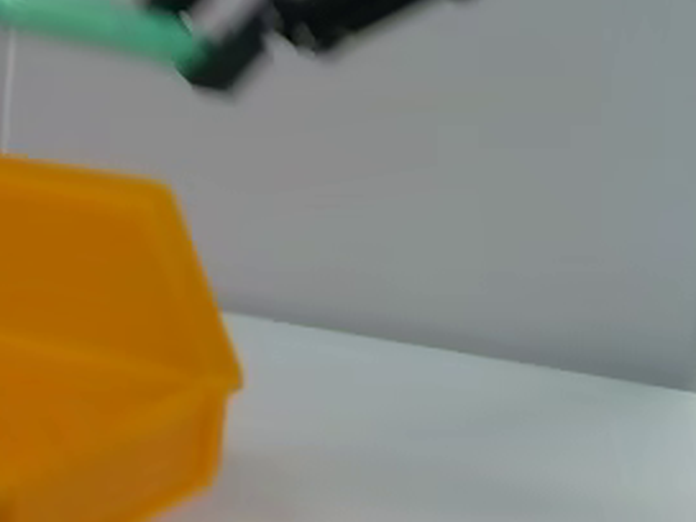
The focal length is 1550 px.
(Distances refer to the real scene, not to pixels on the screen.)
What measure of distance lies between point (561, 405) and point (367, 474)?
15.8 cm

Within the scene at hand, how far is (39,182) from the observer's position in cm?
52.9

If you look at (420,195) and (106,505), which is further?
(420,195)

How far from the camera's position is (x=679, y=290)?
81.2 cm

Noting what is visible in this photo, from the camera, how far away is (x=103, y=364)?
527mm

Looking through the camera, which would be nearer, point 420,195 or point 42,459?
point 42,459

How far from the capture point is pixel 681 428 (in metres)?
0.728

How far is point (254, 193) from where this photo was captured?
86.3 centimetres

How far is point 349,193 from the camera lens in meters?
0.849

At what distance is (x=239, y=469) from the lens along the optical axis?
618mm

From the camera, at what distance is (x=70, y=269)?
52.8 centimetres

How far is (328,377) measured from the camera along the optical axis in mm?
759

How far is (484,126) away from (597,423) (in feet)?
0.600

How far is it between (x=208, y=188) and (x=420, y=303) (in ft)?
0.443

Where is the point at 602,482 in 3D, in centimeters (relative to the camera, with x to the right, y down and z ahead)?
(10.5, 9.1, 64.2)

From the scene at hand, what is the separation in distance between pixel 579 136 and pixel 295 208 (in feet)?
0.530

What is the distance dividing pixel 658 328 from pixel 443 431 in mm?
180

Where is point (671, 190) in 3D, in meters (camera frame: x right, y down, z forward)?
(0.169, -0.037, 0.805)

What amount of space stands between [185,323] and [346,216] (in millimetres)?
344

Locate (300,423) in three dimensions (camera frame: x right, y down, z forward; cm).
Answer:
(-2.1, 7.1, 68.6)
